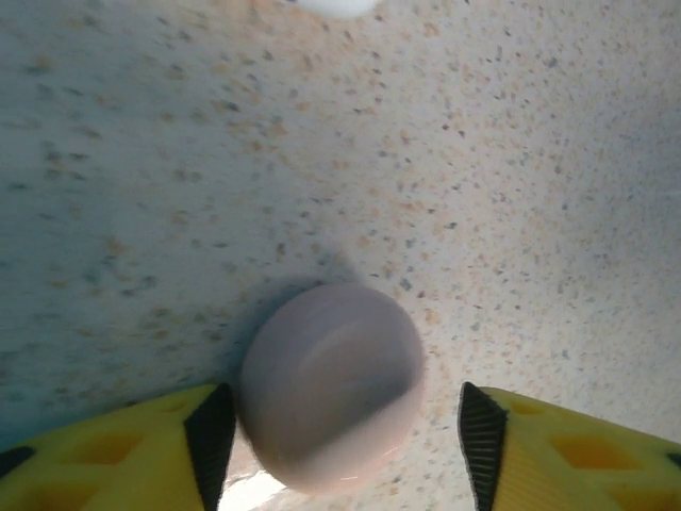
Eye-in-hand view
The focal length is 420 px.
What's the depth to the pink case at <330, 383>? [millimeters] 91
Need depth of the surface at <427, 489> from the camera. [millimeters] 140
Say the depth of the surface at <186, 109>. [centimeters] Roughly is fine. 9
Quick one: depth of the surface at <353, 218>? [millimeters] 115
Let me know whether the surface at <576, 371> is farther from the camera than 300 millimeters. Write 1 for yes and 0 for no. 0
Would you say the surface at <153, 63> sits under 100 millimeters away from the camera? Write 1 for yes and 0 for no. 1
